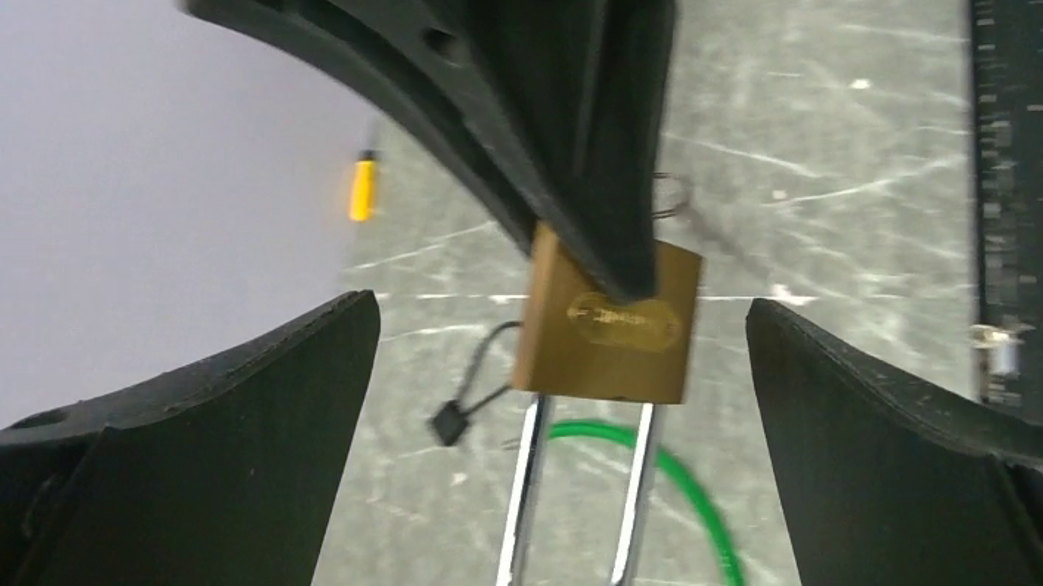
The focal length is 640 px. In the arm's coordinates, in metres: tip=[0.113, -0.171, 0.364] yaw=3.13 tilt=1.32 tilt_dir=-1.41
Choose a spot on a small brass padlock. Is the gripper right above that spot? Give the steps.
Small brass padlock: pixel (605, 350)
Going straight down, the gripper lands at: (608, 328)
Gap right in the picture ≈ -0.003 m
Gap up in the picture ≈ -0.005 m
Picture right, in the arm's axes = (cos(yaw), sin(yaw)) = (cos(3.13), sin(3.13)) = (-1.000, 0.012)
Picture up, in the arm's axes = (-sin(yaw), cos(yaw)) = (-0.012, -1.000)
Move = gap right × picture right + gap up × picture up = -0.003 × (-1.000, 0.012) + (-0.005) × (-0.012, -1.000) = (0.003, 0.005) m
Goal = tip + move = (0.113, -0.171) + (0.003, 0.005) = (0.116, -0.166) m
Distance to move = √(0.003² + 0.005²) = 0.006 m
Lined up (within 0.02 m)? 0.006 < 0.02, so yes
